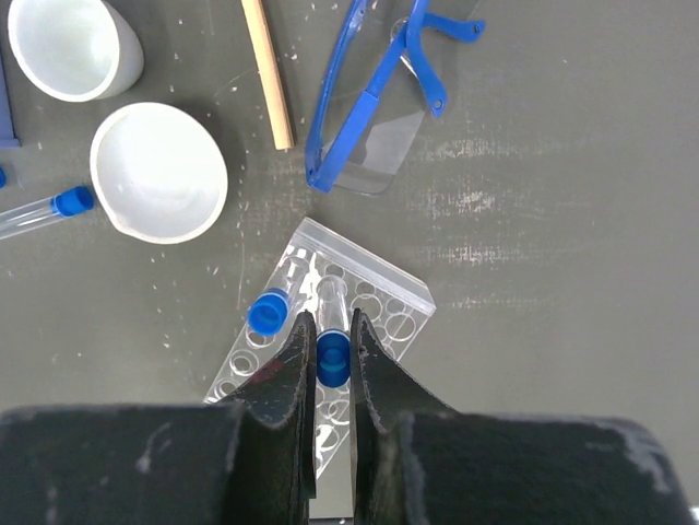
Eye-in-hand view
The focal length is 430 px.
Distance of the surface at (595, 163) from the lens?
0.214 meters
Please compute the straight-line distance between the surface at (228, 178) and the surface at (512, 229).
0.151 meters
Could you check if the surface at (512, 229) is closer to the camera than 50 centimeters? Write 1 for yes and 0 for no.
1
